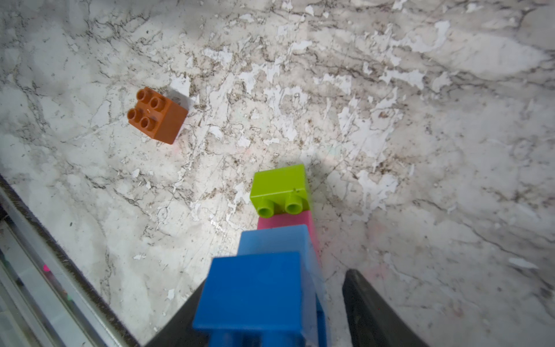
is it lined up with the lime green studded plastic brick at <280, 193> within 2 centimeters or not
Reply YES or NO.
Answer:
NO
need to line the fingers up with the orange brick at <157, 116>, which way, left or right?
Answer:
left
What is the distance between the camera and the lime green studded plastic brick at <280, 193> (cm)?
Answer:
roughly 10.4 centimeters
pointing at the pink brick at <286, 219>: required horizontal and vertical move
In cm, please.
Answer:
0.3 centimeters to the right and 1.6 centimeters up
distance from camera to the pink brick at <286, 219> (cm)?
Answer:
roughly 11.1 centimeters
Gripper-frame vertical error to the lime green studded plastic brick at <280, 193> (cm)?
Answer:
3.2 centimeters up
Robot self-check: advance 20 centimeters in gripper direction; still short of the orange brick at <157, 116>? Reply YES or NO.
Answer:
NO
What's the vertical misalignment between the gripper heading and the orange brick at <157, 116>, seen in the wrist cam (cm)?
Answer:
5.6 centimeters up
